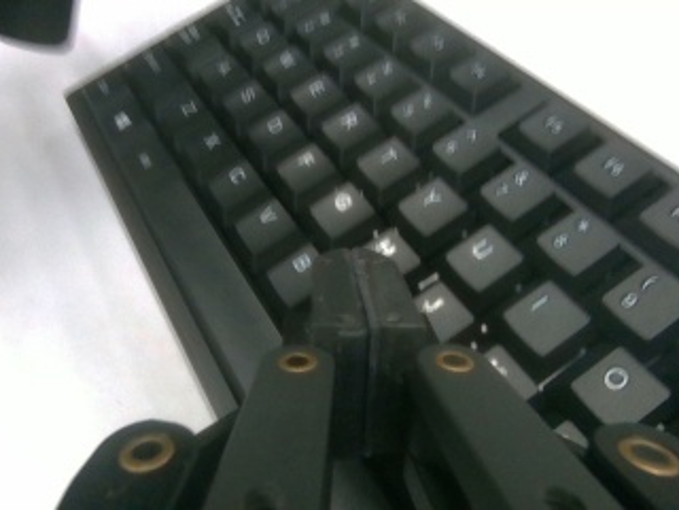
[INFO] range to pixel x=211, y=243: 12.9 centimetres
[INFO] range to pixel x=102, y=296: 14.5 centimetres
[INFO] range to pixel x=181, y=309: 12.4 centimetres
[INFO] range to pixel x=117, y=358: 13.4 centimetres
[INFO] range to pixel x=45, y=256: 15.6 centimetres
[INFO] range to pixel x=461, y=268: 11.2 centimetres
